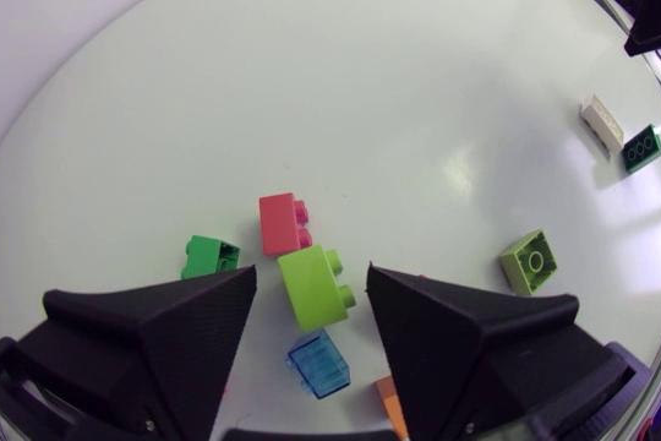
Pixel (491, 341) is 12.4 cm above the table.
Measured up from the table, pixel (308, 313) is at 6.3 cm.
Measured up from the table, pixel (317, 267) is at 6.3 cm.
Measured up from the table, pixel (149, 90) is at 0.0 cm.
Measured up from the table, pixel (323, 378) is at 3.0 cm.
